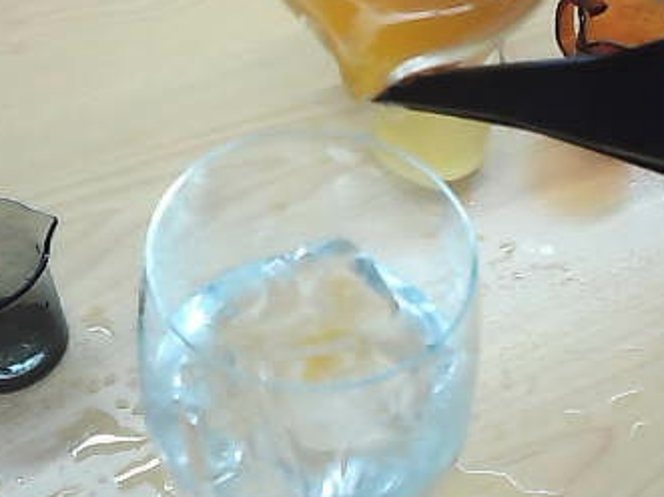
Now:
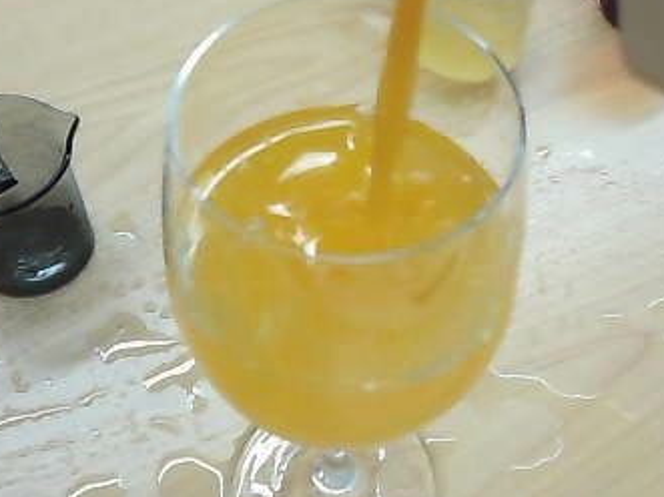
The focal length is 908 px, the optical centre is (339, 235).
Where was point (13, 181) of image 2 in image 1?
out of view
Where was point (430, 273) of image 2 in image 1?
moved
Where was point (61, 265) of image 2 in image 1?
[34, 361]
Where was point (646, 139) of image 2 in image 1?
[605, 237]
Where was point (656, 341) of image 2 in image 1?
[617, 437]
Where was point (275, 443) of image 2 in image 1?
out of view
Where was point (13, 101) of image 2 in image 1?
out of view
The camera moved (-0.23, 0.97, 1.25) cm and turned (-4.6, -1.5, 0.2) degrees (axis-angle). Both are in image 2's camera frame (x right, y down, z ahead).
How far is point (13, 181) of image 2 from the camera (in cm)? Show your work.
In image 1: out of view, so can't triangulate
Depth ≈ 38.3 cm
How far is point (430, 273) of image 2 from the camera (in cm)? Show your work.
In image 1: it moved, so can't triangulate
Depth ≈ 17.1 cm
